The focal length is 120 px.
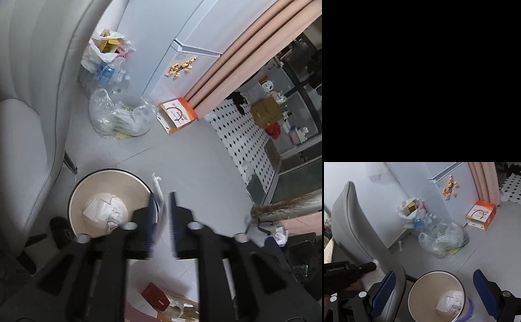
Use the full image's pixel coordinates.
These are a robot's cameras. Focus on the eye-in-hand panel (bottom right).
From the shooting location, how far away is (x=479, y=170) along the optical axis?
2.444 ft

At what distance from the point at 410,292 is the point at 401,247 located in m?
0.92

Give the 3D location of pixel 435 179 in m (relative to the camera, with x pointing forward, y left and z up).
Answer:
(0.675, -0.079, 0.412)

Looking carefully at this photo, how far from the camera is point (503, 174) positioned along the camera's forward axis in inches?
45.23

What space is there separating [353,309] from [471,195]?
3.624ft

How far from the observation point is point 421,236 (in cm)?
89.7

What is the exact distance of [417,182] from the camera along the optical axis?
81.0 centimetres

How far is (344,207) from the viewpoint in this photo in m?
0.33

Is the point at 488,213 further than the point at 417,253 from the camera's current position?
No

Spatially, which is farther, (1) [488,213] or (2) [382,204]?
(2) [382,204]

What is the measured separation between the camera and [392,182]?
104.0cm

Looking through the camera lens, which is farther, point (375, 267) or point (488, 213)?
point (488, 213)

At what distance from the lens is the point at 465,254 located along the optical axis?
88.2 cm

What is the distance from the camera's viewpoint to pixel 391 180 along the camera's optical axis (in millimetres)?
1027

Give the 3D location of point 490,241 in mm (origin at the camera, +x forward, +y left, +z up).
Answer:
(819, -557, 3)

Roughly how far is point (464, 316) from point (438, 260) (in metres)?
0.55

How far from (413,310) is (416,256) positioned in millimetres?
741
